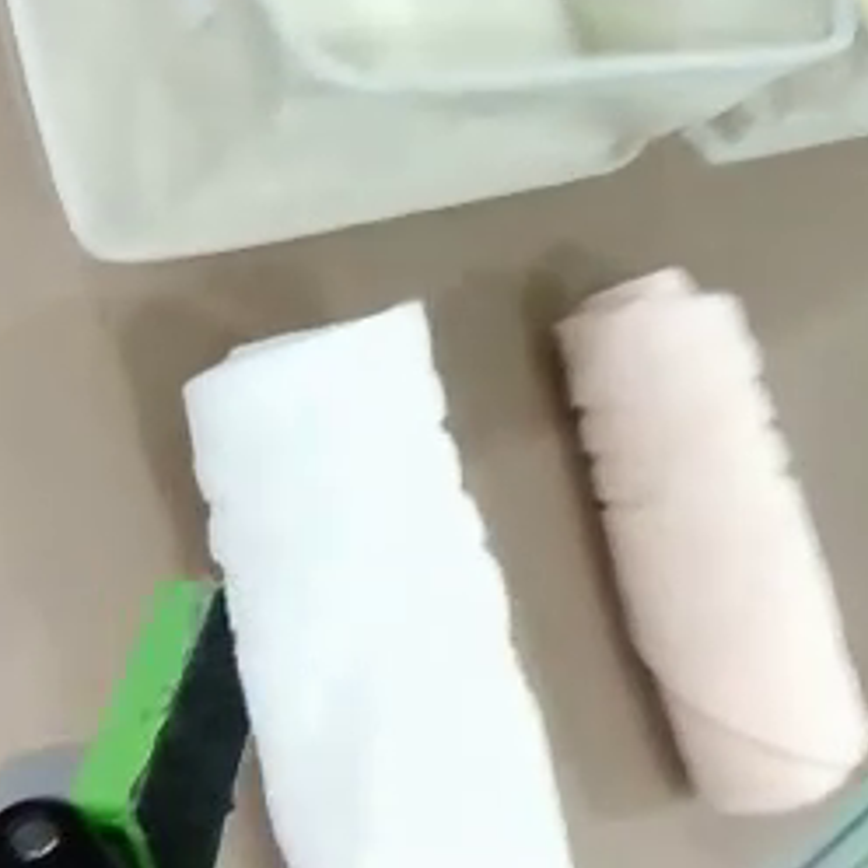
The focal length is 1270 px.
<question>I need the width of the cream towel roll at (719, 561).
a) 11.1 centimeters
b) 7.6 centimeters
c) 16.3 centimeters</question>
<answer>b</answer>
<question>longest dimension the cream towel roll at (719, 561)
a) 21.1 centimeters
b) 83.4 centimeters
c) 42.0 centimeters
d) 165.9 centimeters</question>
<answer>a</answer>
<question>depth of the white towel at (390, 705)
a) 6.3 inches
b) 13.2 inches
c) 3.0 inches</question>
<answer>b</answer>
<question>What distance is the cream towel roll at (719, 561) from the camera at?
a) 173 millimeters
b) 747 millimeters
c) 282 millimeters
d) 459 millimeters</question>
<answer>d</answer>
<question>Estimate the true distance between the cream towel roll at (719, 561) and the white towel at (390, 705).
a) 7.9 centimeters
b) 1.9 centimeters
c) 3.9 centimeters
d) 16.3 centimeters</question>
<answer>d</answer>
